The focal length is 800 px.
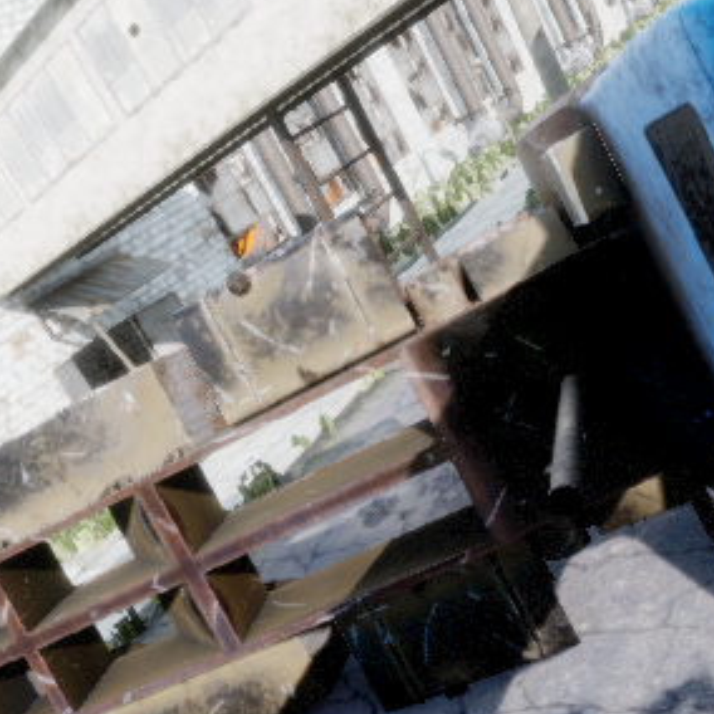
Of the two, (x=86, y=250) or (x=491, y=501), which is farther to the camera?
(x=86, y=250)

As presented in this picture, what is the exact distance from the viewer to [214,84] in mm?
11811

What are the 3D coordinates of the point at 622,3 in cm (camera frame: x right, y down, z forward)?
(1600, -2196, 5731)

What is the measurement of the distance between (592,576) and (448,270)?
8.14ft

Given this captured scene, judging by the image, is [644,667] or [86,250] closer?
[644,667]

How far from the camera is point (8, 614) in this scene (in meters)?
5.44

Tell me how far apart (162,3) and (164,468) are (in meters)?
13.1

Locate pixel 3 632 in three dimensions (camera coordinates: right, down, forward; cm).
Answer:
(-291, 226, 604)

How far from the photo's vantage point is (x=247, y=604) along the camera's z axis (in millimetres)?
5722

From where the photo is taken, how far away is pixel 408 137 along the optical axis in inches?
1284

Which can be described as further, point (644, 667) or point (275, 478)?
point (275, 478)

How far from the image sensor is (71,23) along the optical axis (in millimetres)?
12425

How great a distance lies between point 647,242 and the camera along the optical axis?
4.70 metres

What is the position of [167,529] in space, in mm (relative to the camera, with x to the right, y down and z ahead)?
(-1308, 1176, 5255)

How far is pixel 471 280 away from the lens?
516 centimetres

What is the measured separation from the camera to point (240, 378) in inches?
209

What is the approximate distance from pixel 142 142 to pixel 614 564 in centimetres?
997

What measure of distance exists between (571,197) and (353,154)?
77.3 feet

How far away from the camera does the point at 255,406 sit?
5.32 metres

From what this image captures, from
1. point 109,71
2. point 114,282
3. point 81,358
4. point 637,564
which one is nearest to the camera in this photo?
point 637,564

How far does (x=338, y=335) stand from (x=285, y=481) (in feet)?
20.0

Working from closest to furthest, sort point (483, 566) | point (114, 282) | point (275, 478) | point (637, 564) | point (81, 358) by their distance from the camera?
point (483, 566) < point (637, 564) < point (275, 478) < point (114, 282) < point (81, 358)

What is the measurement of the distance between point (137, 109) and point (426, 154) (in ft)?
71.6
